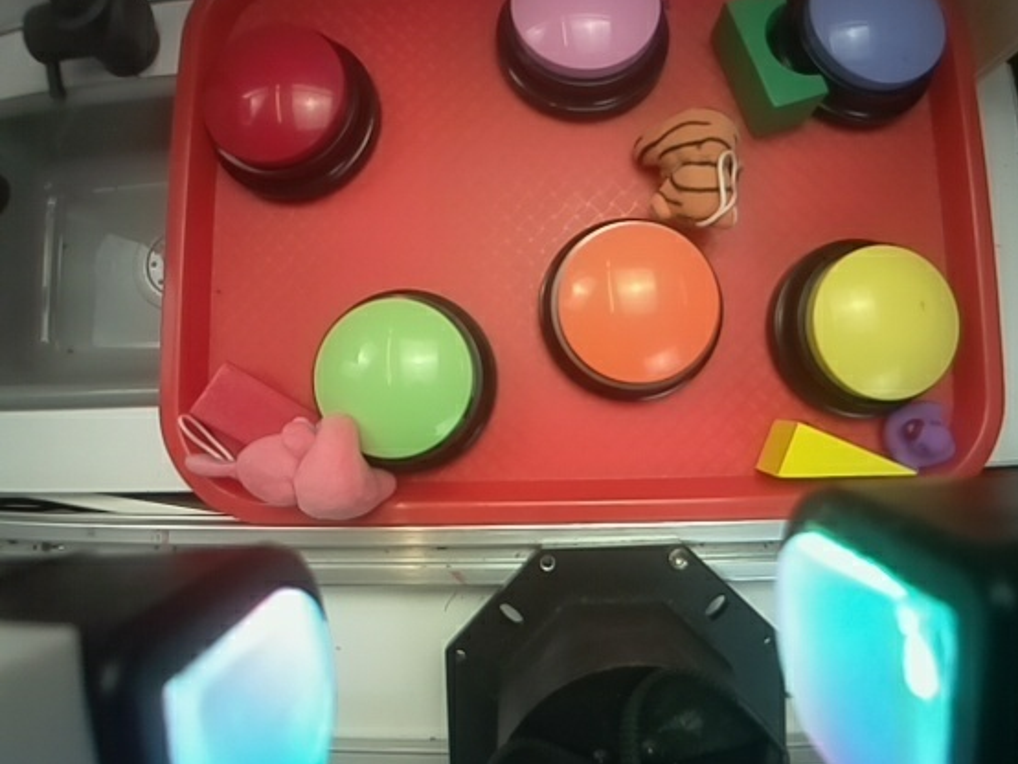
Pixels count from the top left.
After mirroring the image left-to-right, which would appear higher, the tiger or the orange button near (634, 303)? the tiger
Bucketing x into two bins where bin 0 is the right half, which does the tiger fall in, column 1 or column 0? column 0
